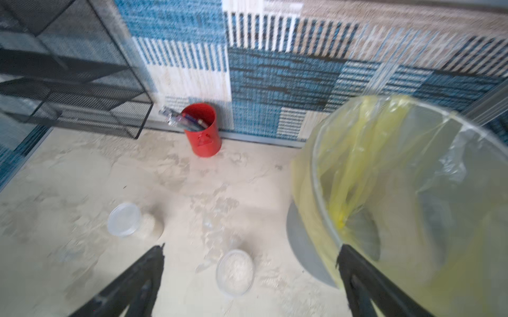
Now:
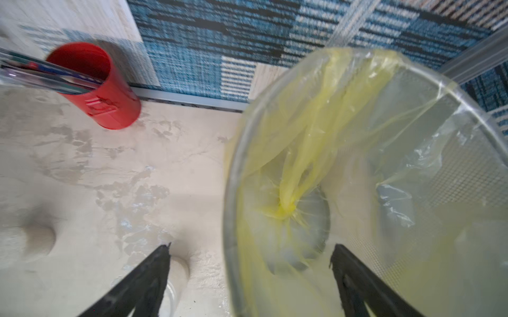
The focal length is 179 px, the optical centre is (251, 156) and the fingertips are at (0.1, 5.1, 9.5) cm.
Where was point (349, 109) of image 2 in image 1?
[382, 134]
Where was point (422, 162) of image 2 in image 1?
[447, 169]
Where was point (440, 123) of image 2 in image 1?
[452, 139]
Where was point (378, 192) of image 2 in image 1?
[418, 199]
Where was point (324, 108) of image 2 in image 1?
[362, 132]
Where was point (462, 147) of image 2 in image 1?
[475, 154]
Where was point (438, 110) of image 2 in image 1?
[448, 130]
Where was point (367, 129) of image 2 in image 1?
[399, 148]
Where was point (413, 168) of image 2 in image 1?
[441, 174]
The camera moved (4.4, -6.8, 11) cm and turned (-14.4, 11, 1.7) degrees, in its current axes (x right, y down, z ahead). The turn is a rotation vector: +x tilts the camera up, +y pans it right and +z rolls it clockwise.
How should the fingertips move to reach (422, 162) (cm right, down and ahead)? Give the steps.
Match in image 1: (447, 169)
Lens distortion: small
Without the rotation = (447, 169) rotated by (14.4, -11, -1.7) degrees = (386, 121)
Shift in y = 121 - 162 = -41 px
Pixels from centre = 121 - 156 = -35 px
Depth = (focal length × move down - pixels from centre × move ahead) / shift = (179 × (-6.8) - (-35) × 11) / (-41) = (-1217.2 - (-385)) / (-41) = -832.2 / (-41) = 20.3 cm
Right of the camera = (x - centre x) × depth / focal length = (422 - 251) × 20.3 / 179 = 19.4 cm
Down from the camera = (y - centre y) × depth / focal length = (162 - 156) × 20.3 / 179 = 0.7 cm
Offset = (right, down, depth) - fingertips = (19.4, 0.7, 20.3) - (0.1, 5.1, 9.5) = (19.3, -4.4, 10.8) cm
Between the fingers? no
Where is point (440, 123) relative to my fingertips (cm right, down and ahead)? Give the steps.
Match in image 1: (452, 139)
Lens distortion: small
Without the rotation = (452, 139) rotated by (14.4, -11, -1.7) degrees = (394, 94)
Shift in x = 394 - 440 = -46 px
Pixels from centre = 394 - 251 = 143 px
Depth = (focal length × move right - pixels from centre × move ahead) / shift = (179 × 4.4 - 143 × 11) / (-46) = (787.6 - 1573) / (-46) = -785.4 / (-46) = 17.1 cm
Right of the camera ≈ 18.2 cm
Down from the camera ≈ -3.0 cm
Offset = (right, down, depth) - fingertips = (18.2, -3.0, 17.1) - (0.1, 5.1, 9.5) = (18.1, -8.1, 7.6) cm
Between the fingers? no
